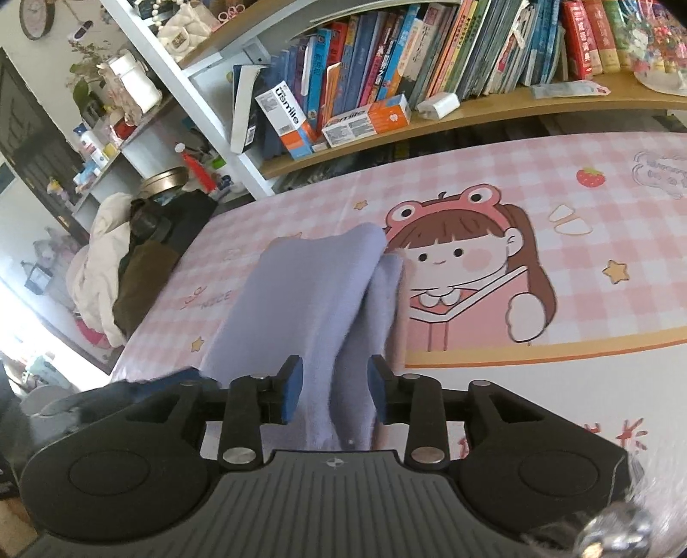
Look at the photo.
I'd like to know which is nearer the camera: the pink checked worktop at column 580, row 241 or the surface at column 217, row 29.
the pink checked worktop at column 580, row 241
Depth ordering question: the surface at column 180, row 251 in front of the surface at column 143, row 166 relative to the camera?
yes
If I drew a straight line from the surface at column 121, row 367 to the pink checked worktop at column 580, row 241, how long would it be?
around 0.704 m
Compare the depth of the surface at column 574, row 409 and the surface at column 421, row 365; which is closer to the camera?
the surface at column 574, row 409
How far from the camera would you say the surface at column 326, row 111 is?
around 0.514 m
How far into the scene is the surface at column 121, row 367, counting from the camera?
around 0.494 m
